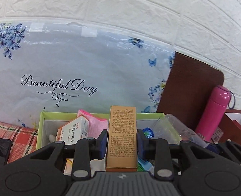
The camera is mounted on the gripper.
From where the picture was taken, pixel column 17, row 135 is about 10.8 inches away.
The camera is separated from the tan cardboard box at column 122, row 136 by 5.3 inches.
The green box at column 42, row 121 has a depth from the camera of 9.2 inches.
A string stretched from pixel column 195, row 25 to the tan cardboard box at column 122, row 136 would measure 12.4 inches.
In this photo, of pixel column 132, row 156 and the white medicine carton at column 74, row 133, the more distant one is the white medicine carton at column 74, row 133.
